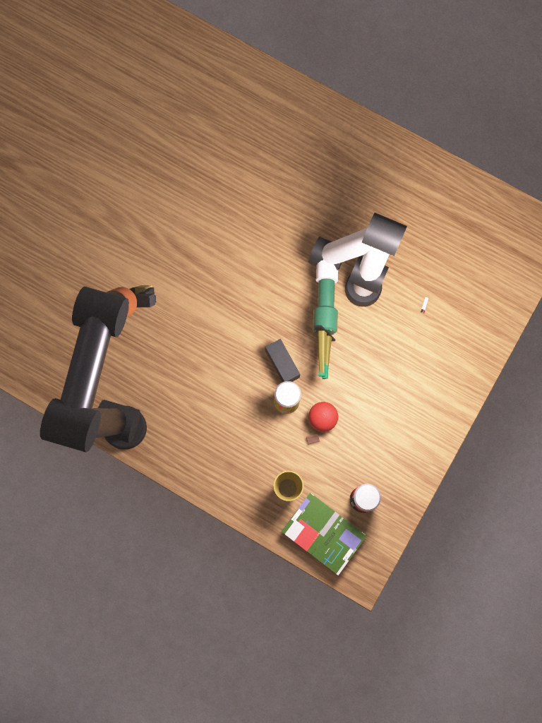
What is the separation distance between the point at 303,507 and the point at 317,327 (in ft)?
1.488

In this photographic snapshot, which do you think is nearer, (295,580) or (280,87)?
(280,87)

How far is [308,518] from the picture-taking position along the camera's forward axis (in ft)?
7.208

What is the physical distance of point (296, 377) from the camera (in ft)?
7.444

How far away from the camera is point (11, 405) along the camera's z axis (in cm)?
297.2

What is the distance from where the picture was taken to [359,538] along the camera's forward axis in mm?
2188

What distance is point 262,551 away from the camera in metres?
2.880

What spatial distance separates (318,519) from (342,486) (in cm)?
11.1

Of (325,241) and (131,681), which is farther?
(131,681)

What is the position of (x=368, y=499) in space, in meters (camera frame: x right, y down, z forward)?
(0.235, 0.334, 2.121)

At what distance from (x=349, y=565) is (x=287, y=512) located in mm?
204

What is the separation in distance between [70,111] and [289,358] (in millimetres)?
942

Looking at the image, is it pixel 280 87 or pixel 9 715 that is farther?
pixel 9 715

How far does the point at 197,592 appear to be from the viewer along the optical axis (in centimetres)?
285.3

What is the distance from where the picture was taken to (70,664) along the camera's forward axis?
110.49 inches

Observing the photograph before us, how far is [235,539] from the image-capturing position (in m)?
2.887

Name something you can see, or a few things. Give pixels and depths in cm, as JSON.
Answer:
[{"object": "cup", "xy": [288, 486], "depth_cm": 224.3}]

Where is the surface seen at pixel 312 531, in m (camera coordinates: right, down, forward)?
(0.105, 0.424, 2.191)
